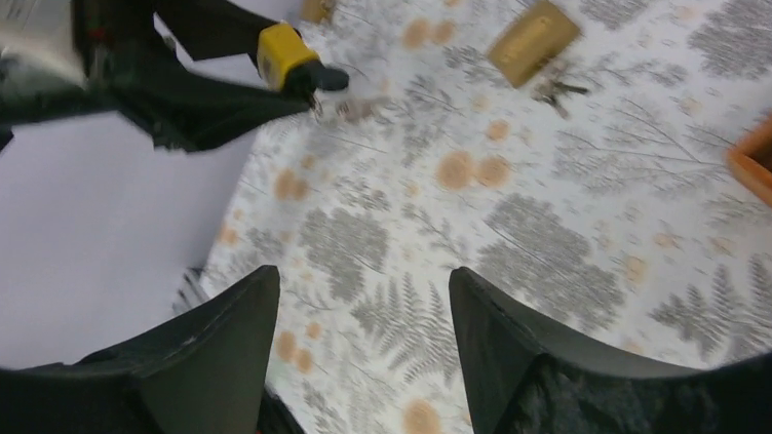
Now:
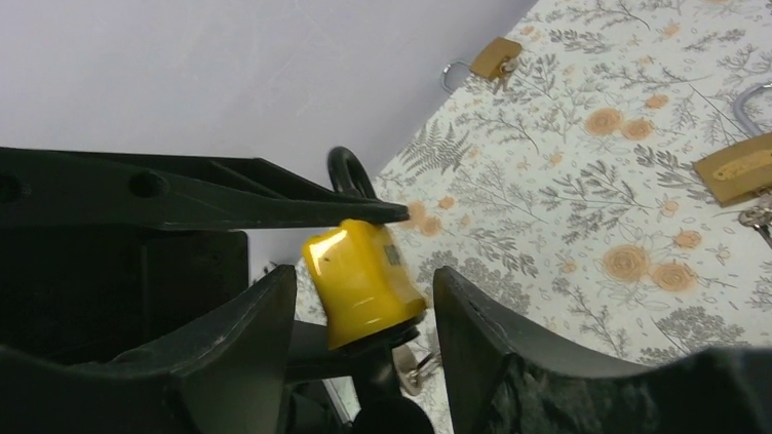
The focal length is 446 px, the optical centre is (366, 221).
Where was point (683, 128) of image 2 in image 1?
[477, 17]
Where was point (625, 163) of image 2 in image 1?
[438, 70]
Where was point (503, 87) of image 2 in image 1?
[330, 26]
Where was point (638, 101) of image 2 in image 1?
[438, 1]
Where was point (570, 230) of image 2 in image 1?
[405, 153]
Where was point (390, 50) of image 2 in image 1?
hidden
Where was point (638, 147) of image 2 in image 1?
[445, 50]
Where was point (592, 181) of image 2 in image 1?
[415, 97]
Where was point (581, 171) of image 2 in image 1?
[405, 91]
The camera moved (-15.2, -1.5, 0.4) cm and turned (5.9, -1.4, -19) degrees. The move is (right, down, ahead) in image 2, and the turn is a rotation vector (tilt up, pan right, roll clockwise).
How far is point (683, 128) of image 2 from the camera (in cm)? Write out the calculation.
Same point in image 1: (477, 17)
Lens distortion: small
Corrected for the turn = (477, 17) rotated by (-5.9, 1.4, 19) degrees = (536, 115)
Parallax in x = 536 - 683 = -147 px
Pixels from centre = 536 - 366 = 170 px
Depth = (focal length * move right - pixels from centre * move ahead) / parallax = (446 * (-15.2) - 170 * 0.4) / (-147) = (-6779.2 - 68) / (-147) = -6847.2 / (-147) = 46.6 cm
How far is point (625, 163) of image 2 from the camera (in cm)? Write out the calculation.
Same point in image 1: (438, 70)
Lens distortion: small
Corrected for the turn = (438, 70) rotated by (-5.9, 1.4, 19) degrees = (484, 151)
Parallax in x = 484 - 625 = -141 px
Pixels from centre = 484 - 366 = 118 px
Depth = (focal length * move right - pixels from centre * move ahead) / parallax = (446 * (-15.2) - 118 * 0.4) / (-141) = (-6779.2 - 47.2) / (-141) = -6826.4 / (-141) = 48.4 cm
